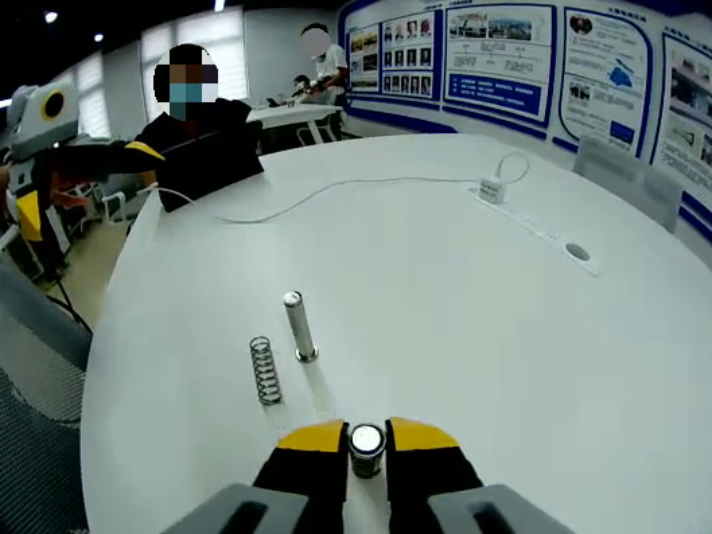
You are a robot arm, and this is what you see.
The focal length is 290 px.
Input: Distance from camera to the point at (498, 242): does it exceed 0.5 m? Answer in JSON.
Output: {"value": false}
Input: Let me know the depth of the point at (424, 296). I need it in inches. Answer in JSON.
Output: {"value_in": 9.7}
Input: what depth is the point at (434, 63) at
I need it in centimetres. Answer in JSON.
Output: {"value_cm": 229.2}
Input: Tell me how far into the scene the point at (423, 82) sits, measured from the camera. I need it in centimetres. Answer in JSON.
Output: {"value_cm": 254.9}
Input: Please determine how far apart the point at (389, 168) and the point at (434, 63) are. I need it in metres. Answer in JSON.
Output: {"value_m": 2.686}
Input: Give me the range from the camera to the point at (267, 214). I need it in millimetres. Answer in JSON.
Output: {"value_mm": 394}
